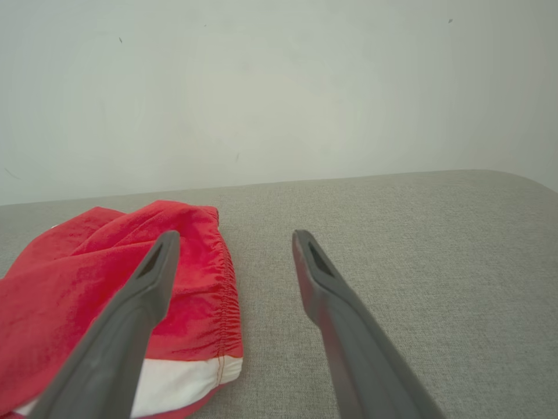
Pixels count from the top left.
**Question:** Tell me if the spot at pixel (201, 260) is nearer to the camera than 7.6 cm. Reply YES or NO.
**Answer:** NO.

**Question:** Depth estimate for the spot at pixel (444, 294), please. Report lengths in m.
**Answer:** 0.222 m.

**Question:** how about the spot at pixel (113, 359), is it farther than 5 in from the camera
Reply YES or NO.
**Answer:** NO.

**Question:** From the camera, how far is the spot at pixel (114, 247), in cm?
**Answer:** 17.7 cm.

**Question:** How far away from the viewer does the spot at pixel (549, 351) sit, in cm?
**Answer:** 17.9 cm.

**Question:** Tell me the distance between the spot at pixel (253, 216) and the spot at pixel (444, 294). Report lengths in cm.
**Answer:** 20.2 cm.

